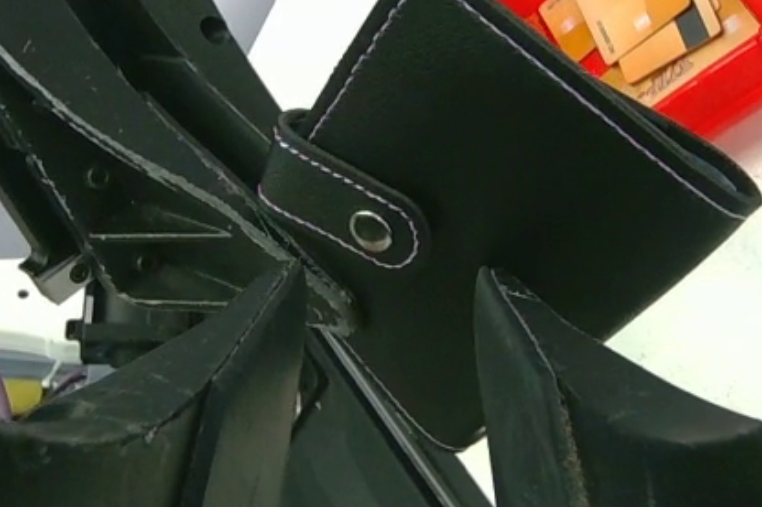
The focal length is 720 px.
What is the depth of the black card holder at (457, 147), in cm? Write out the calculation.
Actual size ≈ 7.2 cm
Edges: (342, 61), (613, 332)
Size in pixels = sqrt((613 - 342)^2 + (332 - 61)^2) = 383 px
Distance = focal length * actual size / size in pixels = 720 * 7.2 / 383 = 13.5 cm
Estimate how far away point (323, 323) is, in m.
0.172
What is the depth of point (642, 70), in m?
0.380
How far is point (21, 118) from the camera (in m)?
0.174
